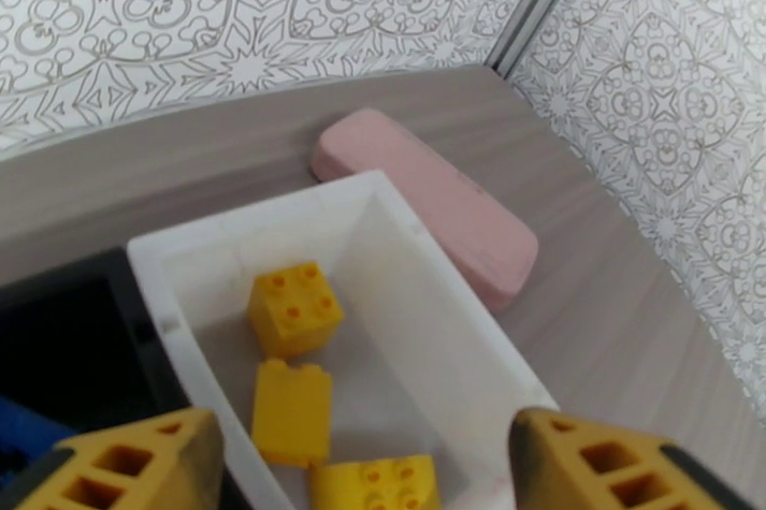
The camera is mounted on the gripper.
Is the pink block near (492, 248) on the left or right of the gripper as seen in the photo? Looks like right.
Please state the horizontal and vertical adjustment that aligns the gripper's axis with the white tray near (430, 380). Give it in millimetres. In gripper coordinates, pointing the fingers straight at the white tray near (430, 380) calls for a shift of 34 mm to the right and 84 mm down.
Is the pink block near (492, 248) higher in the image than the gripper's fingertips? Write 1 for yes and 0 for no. 1.
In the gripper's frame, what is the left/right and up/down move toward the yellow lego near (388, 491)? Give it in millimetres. Aligning the claw with the yellow lego near (388, 491) in the gripper frame takes 11 mm to the right and 103 mm down.
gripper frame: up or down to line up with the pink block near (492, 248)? In the end effector's frame, pointing straight at the pink block near (492, 248) requires the gripper to move down.
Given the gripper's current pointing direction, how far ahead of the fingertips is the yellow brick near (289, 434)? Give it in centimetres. Around 4.8 cm to go.
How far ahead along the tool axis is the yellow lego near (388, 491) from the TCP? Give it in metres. About 0.038 m along the axis.
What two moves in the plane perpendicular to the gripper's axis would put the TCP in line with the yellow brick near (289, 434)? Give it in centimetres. It's 3.0 cm to the left and 7.0 cm down.
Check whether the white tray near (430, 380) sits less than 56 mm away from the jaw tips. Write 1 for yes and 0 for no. 0
